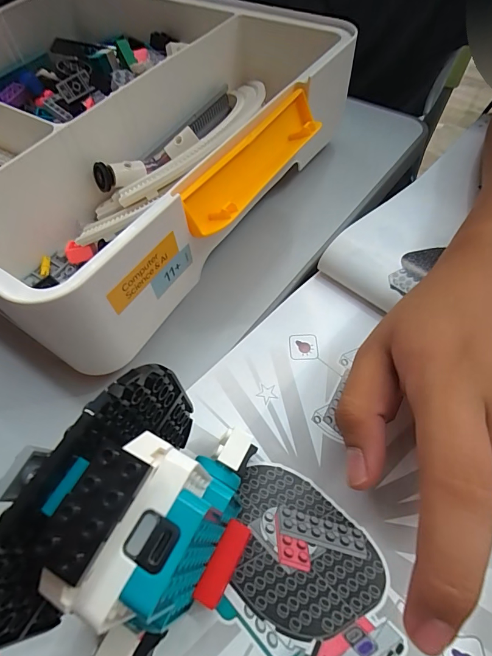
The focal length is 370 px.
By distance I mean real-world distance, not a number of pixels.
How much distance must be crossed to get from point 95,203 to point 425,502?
0.857 feet

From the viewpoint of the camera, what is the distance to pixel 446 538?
10.2 cm

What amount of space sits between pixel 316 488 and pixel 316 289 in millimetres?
120

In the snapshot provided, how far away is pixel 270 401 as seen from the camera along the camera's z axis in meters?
0.203

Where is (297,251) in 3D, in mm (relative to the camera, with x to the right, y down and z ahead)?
(38, -56, 272)

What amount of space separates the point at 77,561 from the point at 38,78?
1.405 ft

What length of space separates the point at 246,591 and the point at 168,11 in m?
0.453

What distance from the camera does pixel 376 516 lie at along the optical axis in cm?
17.2

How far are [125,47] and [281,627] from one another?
44.9 cm

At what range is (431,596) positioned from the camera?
4.00 inches

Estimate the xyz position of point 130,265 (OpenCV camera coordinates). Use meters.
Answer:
(-0.053, -0.029, 0.170)

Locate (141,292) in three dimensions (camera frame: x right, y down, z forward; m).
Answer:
(-0.052, -0.018, 0.186)

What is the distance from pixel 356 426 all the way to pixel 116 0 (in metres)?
0.464

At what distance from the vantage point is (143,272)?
0.180 m

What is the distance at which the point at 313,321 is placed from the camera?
0.740 ft

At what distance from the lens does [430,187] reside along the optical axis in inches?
11.30

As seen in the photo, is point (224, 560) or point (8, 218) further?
point (8, 218)

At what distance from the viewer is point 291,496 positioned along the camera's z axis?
0.585 feet

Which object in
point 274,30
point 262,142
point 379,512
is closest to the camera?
point 379,512

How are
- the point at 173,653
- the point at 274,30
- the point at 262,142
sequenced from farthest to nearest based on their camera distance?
the point at 274,30 → the point at 262,142 → the point at 173,653

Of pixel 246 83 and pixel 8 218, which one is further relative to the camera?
pixel 246 83

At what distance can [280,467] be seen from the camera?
0.609 ft

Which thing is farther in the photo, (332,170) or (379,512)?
(332,170)
